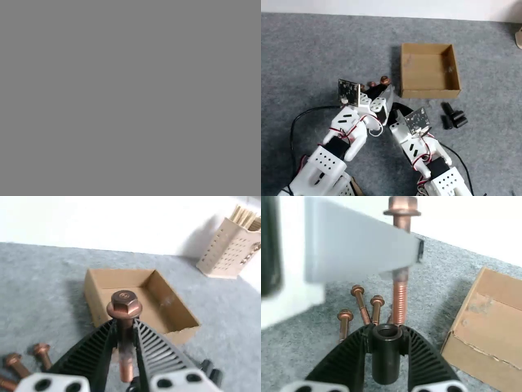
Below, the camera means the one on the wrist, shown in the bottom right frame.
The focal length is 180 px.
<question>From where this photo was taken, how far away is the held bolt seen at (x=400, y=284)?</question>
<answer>About 11.8 centimeters.</answer>
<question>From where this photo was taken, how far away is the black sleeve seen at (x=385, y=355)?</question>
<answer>About 11.0 centimeters.</answer>
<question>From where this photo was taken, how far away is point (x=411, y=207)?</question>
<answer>About 9.6 centimeters.</answer>
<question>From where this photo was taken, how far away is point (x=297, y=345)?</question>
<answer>About 21.0 centimeters.</answer>
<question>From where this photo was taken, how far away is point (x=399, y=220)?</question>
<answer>About 10.0 centimeters.</answer>
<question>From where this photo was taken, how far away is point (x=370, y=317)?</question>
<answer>About 25.2 centimeters.</answer>
